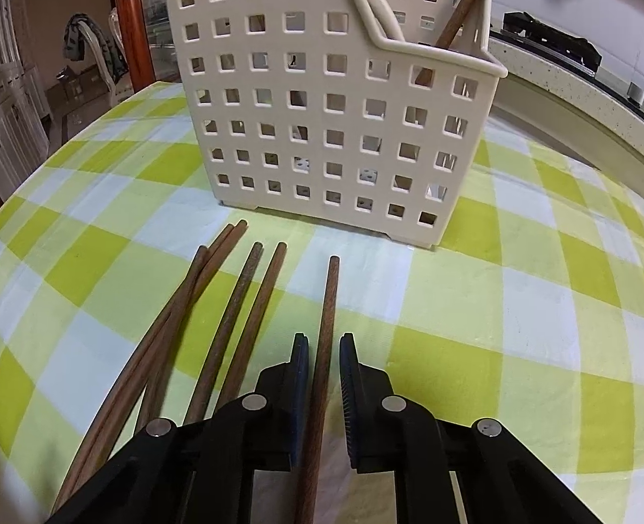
What is the depth value of the cream perforated utensil basket near (331, 104) (mm)? Leave out the unit. 120
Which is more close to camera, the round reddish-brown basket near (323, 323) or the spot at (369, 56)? Not in view
